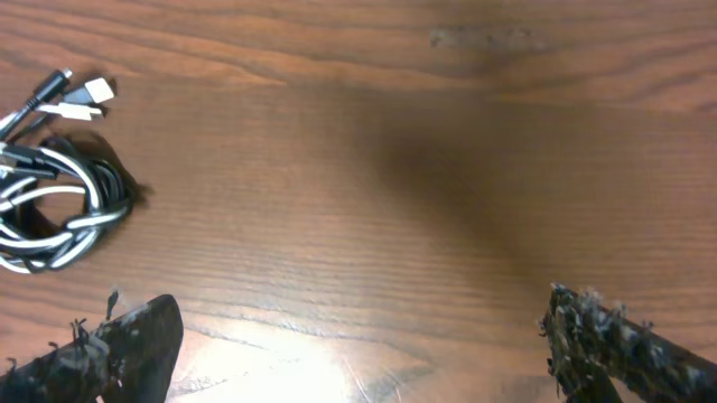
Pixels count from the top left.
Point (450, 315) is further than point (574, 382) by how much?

Approximately 14.8 centimetres.

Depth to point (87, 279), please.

Approximately 23.8 centimetres.

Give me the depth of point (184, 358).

Approximately 23.1 centimetres.

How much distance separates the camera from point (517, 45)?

Approximately 25.7 centimetres.

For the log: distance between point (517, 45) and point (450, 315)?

Approximately 19.3 centimetres.

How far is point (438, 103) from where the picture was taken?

Approximately 25.1 centimetres.

